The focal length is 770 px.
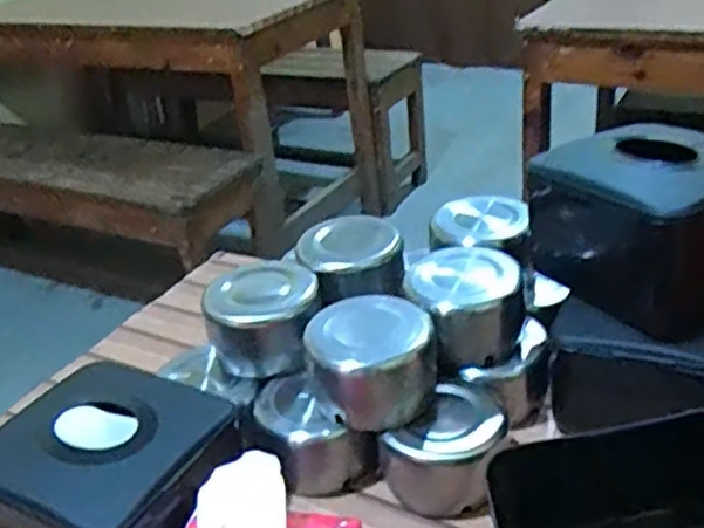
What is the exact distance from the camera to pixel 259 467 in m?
0.40

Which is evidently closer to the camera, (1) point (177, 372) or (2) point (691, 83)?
(1) point (177, 372)

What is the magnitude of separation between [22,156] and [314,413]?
1698 millimetres

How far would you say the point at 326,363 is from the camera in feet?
1.55

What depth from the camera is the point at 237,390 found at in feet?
1.74

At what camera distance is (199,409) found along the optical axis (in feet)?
1.50

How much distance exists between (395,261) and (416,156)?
208.2 cm

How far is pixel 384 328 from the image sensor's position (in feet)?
1.57

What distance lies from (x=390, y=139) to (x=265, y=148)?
1.963 feet

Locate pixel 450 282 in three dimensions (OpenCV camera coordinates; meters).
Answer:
(0.067, 0.013, 0.525)

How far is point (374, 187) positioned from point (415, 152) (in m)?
0.32

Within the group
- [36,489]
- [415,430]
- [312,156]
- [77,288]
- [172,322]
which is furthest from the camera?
[312,156]

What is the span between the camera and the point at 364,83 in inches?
89.83

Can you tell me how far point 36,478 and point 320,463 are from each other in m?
0.17

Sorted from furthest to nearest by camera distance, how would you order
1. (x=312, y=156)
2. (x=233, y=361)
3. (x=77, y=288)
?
(x=312, y=156), (x=77, y=288), (x=233, y=361)

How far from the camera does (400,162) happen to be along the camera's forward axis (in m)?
2.49

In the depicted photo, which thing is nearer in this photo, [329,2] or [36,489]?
[36,489]

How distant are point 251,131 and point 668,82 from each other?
95.2 centimetres

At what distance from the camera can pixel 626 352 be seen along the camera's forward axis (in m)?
0.47

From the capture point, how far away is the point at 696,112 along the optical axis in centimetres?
182.6

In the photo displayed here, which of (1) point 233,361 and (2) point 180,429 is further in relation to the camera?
(1) point 233,361

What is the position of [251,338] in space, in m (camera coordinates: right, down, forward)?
(-0.069, 0.052, 0.530)

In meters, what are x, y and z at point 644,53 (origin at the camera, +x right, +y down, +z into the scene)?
(0.542, -0.391, 1.427)
